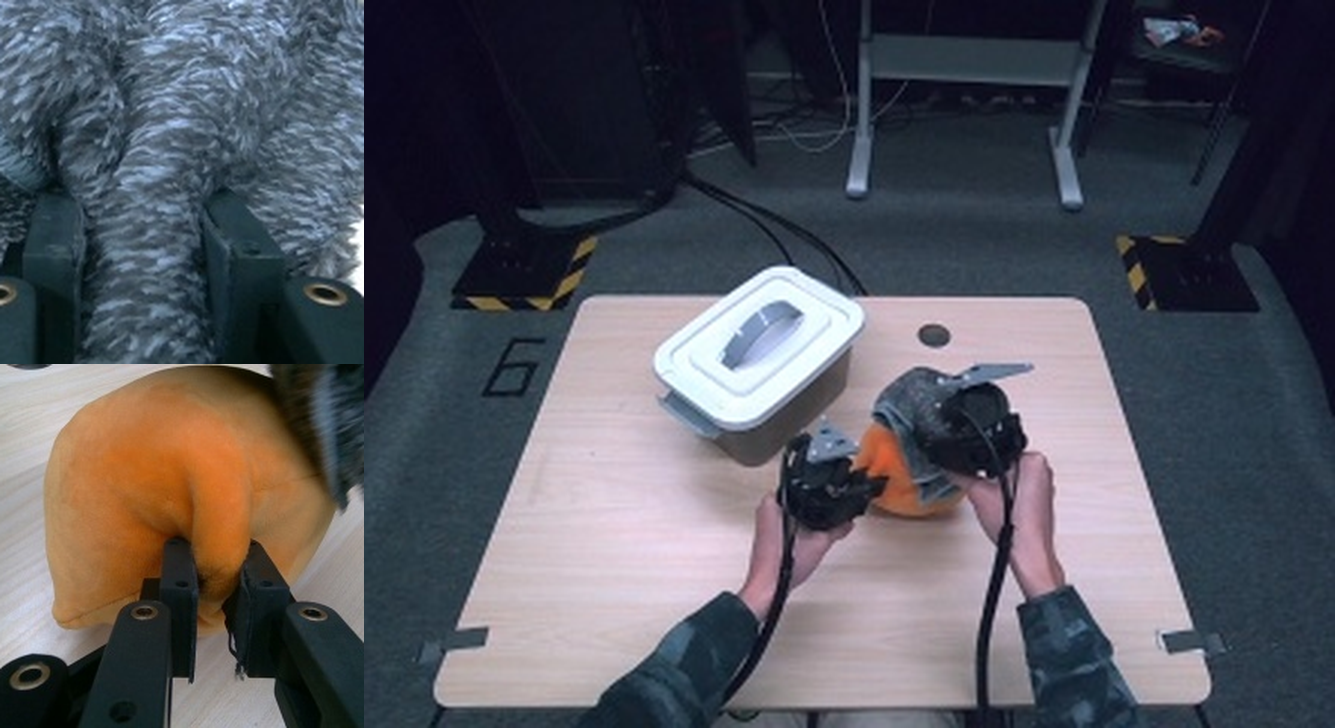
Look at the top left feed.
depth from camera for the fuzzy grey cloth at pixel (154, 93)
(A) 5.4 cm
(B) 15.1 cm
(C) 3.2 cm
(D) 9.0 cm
D
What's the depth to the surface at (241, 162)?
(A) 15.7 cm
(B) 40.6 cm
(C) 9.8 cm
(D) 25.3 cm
C
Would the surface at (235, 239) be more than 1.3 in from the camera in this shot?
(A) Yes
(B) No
A
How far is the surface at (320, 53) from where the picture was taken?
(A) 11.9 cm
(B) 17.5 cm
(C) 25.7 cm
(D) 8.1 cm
A
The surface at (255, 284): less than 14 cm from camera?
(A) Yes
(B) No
A
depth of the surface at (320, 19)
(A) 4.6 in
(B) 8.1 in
A
